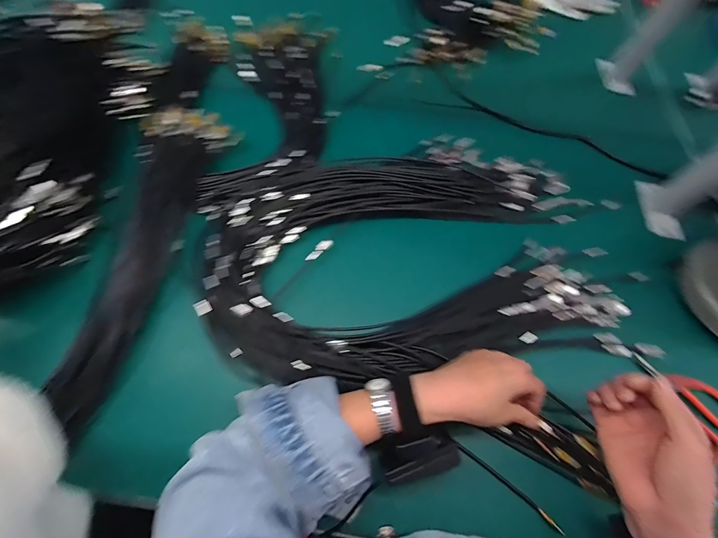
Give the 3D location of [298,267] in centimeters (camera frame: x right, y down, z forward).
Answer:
(-8.2, -0.3, 42.5)

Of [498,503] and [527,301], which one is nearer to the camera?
[498,503]

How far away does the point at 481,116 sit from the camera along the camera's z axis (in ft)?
1.862

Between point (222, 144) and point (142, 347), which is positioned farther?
point (222, 144)

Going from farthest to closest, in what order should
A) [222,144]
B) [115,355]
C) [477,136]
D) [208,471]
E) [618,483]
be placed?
[477,136], [222,144], [115,355], [618,483], [208,471]

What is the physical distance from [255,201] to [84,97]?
0.375 metres

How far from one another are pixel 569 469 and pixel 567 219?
13.10 inches

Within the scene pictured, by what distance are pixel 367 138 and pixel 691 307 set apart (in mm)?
570

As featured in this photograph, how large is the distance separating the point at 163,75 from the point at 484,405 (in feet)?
2.471

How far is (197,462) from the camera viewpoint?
25.3cm

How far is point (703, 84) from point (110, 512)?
3.793ft

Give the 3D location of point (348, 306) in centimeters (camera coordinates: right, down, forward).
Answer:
(-1.5, 5.4, 44.3)

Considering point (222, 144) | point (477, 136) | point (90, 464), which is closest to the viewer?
point (90, 464)

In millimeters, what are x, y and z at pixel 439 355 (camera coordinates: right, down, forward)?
(91, 99, 356)

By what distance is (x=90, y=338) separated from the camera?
0.357m

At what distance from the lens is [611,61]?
0.653 m

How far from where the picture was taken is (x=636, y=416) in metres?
0.295

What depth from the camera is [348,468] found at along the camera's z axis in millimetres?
264

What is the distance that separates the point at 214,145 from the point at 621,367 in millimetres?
636

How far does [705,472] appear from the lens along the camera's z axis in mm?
235

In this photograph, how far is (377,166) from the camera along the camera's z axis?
489 millimetres

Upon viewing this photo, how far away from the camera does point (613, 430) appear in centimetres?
29.9

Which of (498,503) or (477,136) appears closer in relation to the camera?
(498,503)
